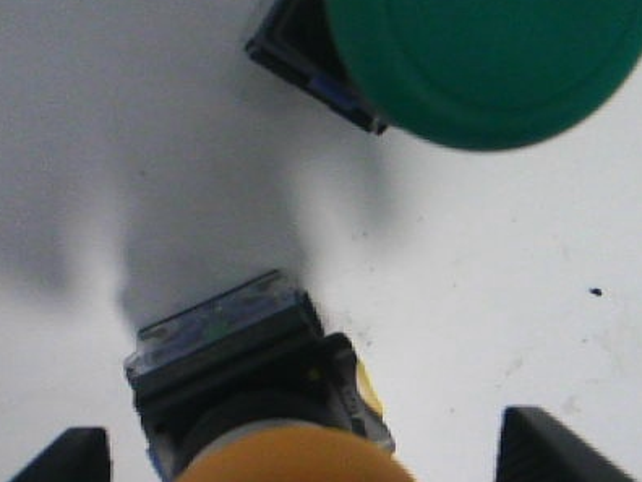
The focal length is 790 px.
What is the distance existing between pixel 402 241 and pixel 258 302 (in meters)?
0.039

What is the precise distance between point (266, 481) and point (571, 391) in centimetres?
11.6

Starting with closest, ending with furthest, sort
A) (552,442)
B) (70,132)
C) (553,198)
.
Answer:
(552,442) < (70,132) < (553,198)

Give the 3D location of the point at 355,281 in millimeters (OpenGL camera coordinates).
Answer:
(8, -9, -178)

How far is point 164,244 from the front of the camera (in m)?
0.169

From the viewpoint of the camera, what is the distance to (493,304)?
0.184 metres

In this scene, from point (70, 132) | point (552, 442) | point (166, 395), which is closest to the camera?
point (552, 442)

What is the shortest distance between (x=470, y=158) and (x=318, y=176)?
0.034m

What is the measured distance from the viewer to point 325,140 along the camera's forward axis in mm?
170

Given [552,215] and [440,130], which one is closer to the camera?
[440,130]

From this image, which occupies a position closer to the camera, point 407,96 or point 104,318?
point 407,96

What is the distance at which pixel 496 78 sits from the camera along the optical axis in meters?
0.097

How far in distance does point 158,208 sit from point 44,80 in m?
0.033

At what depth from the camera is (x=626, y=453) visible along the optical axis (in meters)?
0.201

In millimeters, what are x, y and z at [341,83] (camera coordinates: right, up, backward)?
(3, 26, -132)

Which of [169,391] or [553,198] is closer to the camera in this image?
[169,391]

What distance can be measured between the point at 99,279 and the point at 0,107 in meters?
0.039

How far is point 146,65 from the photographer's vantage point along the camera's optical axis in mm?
160

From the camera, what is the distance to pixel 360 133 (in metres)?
0.171

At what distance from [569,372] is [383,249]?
0.187ft

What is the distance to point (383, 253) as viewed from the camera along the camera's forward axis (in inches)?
6.99

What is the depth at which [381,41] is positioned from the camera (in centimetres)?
9.4

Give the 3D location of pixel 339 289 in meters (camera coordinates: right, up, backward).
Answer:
(0.004, -0.011, -0.178)
